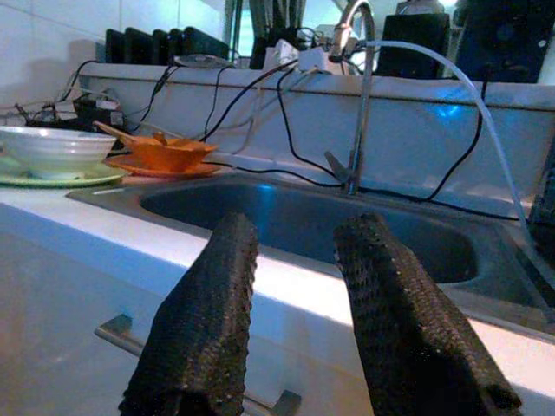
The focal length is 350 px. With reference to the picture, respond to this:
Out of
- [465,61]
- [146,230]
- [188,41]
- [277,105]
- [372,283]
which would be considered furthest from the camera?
[188,41]

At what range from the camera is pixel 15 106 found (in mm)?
920

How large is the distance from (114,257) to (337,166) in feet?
1.532

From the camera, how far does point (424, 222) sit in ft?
1.901

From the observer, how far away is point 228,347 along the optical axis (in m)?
0.061

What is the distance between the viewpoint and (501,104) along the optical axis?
1.883ft

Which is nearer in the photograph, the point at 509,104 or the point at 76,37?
the point at 509,104

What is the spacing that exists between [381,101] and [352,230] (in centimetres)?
64.5

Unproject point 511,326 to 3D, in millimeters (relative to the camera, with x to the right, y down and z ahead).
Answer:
(164, 87, 241)

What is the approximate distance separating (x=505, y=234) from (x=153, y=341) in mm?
572

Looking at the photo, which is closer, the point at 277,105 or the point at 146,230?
the point at 146,230

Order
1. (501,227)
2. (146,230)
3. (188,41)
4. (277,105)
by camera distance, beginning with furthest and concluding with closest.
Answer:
(188,41), (277,105), (501,227), (146,230)

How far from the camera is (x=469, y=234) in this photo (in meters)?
0.501

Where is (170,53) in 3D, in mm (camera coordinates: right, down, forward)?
(-294, -414, 968)

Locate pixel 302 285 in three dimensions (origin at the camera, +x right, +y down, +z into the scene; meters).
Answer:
(0.020, 0.065, 0.270)

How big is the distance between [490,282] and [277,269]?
0.201 meters

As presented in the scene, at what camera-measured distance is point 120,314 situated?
34.8cm

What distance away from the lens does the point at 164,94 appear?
3.022 feet

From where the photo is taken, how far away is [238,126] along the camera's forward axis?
839 millimetres

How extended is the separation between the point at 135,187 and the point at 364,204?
0.394 meters

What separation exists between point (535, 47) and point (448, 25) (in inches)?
5.87

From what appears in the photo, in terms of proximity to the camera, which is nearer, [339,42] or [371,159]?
[339,42]

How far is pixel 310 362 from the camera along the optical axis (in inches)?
9.81
